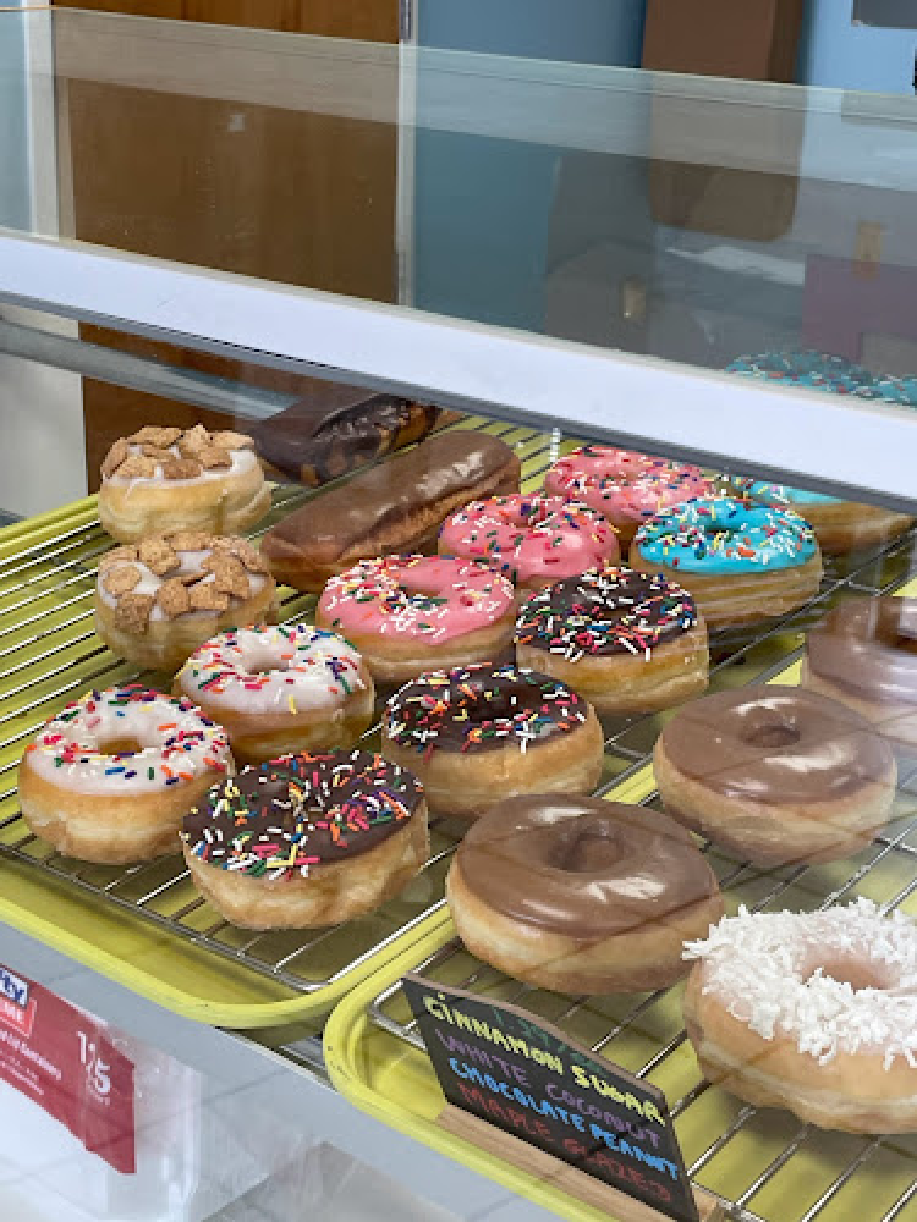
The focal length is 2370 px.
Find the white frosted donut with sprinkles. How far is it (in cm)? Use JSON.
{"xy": [121, 773], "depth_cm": 96.0}
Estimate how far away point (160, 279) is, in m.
0.79
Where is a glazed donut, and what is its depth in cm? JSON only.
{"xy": [580, 893], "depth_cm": 86.6}
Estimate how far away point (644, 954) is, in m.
0.86
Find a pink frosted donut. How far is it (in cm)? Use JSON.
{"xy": [419, 612], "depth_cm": 107.7}
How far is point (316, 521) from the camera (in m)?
1.14
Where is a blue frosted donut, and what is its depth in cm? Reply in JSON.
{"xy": [725, 538], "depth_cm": 101.3}
